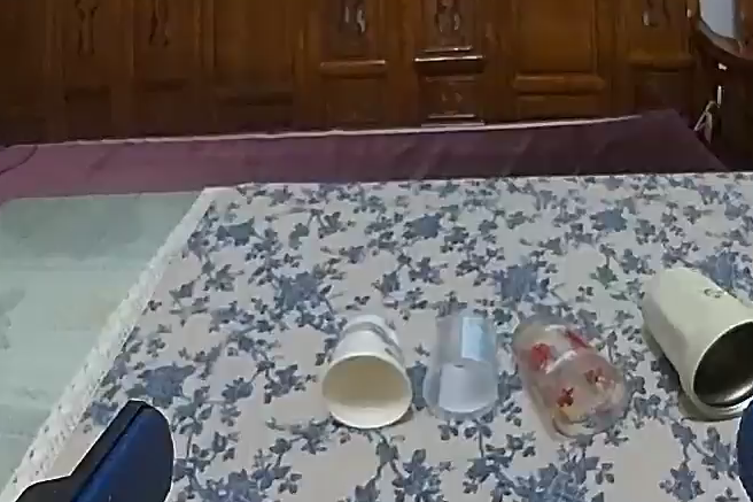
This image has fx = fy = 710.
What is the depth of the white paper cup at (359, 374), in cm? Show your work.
Physical size ≈ 6.9 cm
Opposite edges: (320, 385), (404, 362)
Size in the image = √((404 - 320)² + (385 - 362)²) = 87 px
Distance = focal length × physical size / size in the image = 710 × 6.9 / 87 = 56.3 cm
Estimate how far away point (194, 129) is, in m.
1.646
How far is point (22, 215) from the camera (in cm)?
94.4
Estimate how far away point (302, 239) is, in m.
0.847
